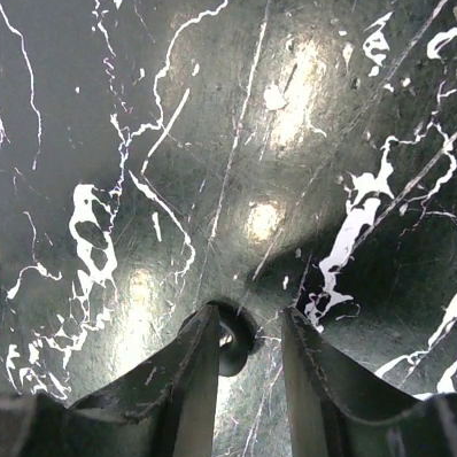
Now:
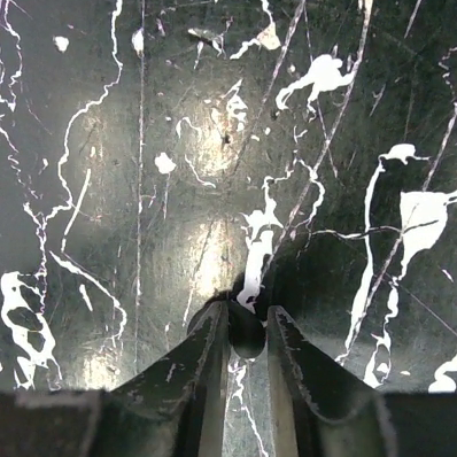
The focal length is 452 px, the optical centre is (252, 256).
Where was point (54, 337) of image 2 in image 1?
[117, 259]
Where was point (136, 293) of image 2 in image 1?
[210, 233]
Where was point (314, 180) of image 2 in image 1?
[446, 152]
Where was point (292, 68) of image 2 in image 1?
out of view
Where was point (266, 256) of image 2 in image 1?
[365, 226]
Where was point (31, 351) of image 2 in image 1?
[92, 268]
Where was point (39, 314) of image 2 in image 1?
[106, 232]
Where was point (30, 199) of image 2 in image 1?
[119, 110]
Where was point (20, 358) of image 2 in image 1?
[80, 272]
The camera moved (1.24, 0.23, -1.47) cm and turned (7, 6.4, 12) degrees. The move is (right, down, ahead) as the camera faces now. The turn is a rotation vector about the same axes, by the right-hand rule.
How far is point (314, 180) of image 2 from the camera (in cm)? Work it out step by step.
Match in image 1: (446, 152)
Lens distortion: small
Without the rotation = (446, 152) rotated by (-7, -6.4, -12) degrees = (367, 181)
Shift in x = 367 - 314 = 53 px
Pixels from centre = 367 - 252 = 115 px
Depth = (focal length * move right - pixels from centre * move ahead) / shift = (452 * 1.24 - 115 * (-1.47)) / 53 = (560.48 - (-169.05)) / 53 = 729.53 / 53 = 13.8 cm
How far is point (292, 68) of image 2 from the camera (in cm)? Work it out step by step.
Match in image 1: out of view, so can't triangulate
Estimated depth ≈ 12.3 cm
